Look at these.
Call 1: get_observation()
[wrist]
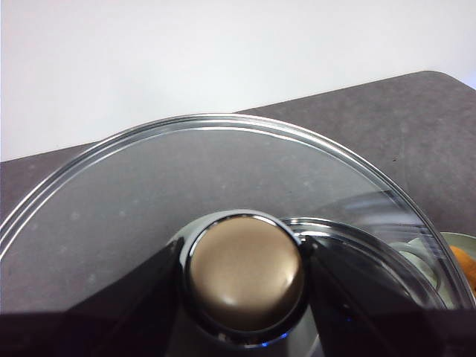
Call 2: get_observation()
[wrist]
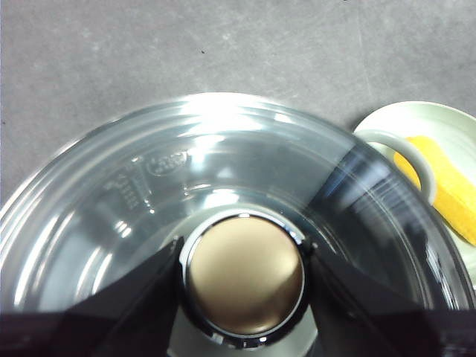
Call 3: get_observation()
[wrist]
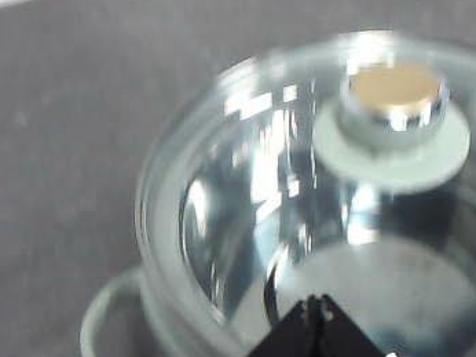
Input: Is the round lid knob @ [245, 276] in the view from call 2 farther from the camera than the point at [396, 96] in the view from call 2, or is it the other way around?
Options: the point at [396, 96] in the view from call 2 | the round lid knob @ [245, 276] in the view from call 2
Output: the point at [396, 96] in the view from call 2
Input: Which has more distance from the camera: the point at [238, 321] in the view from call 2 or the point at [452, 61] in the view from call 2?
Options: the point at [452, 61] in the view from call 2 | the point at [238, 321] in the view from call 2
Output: the point at [452, 61] in the view from call 2
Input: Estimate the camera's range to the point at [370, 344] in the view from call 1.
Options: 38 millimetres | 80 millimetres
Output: 80 millimetres
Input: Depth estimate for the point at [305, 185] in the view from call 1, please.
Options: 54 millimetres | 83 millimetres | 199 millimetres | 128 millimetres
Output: 199 millimetres
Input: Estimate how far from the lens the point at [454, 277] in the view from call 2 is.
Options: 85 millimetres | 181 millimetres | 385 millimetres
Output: 181 millimetres
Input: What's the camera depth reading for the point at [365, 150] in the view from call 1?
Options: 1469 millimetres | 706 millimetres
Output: 706 millimetres
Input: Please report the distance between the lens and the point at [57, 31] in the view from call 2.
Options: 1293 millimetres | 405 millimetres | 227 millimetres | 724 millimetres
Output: 405 millimetres
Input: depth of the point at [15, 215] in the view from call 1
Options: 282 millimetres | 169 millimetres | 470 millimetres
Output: 169 millimetres
